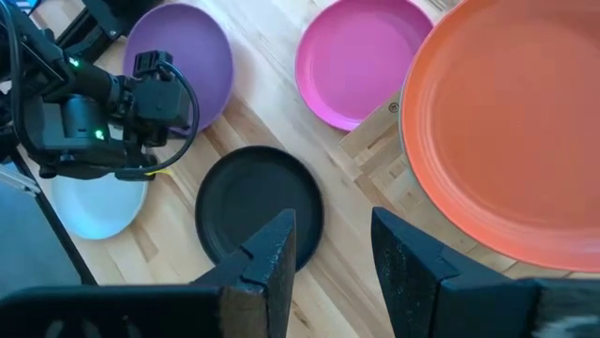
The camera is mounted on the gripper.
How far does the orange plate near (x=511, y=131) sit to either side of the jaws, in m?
0.131 metres right.
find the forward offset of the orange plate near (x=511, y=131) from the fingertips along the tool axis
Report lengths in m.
0.108 metres.
